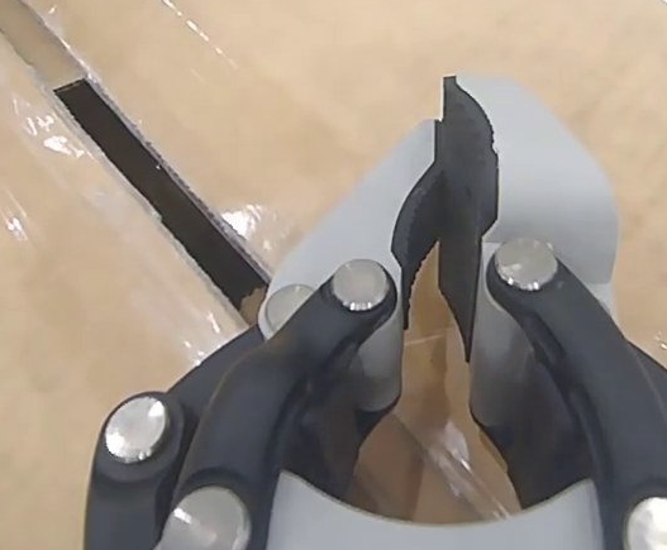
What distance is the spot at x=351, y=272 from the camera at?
9.0 cm or so.
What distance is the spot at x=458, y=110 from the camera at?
10.7 cm or so.
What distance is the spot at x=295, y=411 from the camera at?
8.0 cm or so.
